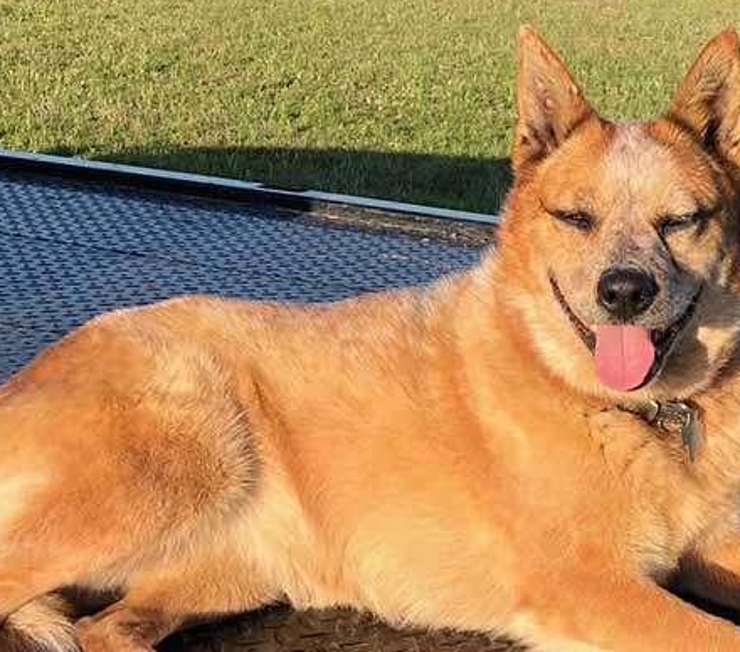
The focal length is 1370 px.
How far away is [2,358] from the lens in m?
3.39

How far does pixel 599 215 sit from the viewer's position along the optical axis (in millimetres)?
2573

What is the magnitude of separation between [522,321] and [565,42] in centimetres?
1312

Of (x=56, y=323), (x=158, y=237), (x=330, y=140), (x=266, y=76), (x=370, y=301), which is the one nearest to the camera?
(x=370, y=301)

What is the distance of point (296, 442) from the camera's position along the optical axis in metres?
2.48

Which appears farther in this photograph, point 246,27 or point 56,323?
point 246,27

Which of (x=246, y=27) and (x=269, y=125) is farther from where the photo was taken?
(x=246, y=27)

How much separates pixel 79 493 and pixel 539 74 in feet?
3.93

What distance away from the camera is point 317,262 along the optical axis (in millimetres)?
4330

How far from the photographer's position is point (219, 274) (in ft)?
13.6

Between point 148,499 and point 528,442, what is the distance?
665mm

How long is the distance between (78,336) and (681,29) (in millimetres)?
15494

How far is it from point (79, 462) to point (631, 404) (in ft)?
3.15

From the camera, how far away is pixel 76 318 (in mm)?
3690

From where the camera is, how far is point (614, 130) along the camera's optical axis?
2694mm

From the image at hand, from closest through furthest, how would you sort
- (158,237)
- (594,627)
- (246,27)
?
1. (594,627)
2. (158,237)
3. (246,27)

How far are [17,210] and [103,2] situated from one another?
1156 cm

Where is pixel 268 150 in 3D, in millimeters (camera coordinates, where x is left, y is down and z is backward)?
(658, -1140, -9066)

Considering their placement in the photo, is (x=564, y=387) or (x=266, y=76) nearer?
(x=564, y=387)

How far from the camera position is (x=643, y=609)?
218 centimetres

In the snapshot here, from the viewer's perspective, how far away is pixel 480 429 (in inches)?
96.9

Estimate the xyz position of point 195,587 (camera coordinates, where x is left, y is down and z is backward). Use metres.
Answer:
(0.30, 0.44, -2.33)

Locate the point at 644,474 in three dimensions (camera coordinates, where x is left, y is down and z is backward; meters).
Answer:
(-0.48, 0.26, -2.36)
